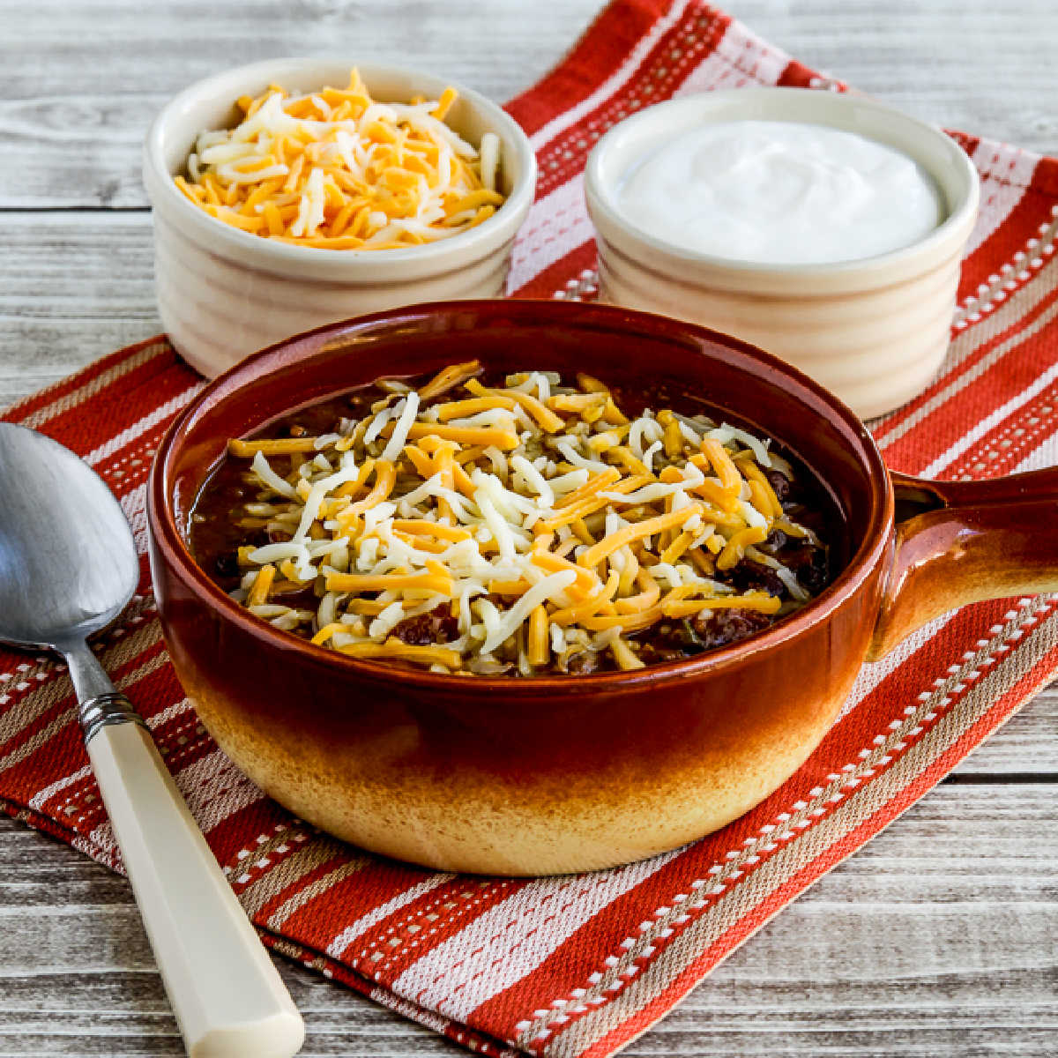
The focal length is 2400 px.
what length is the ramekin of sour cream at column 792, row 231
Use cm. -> 8.8 cm
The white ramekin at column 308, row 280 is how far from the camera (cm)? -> 51.9 cm
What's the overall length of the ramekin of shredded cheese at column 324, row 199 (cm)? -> 8.7 cm
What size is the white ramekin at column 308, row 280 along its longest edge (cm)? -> 8.6 cm
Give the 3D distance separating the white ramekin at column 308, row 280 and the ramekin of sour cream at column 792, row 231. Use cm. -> 10.8 cm
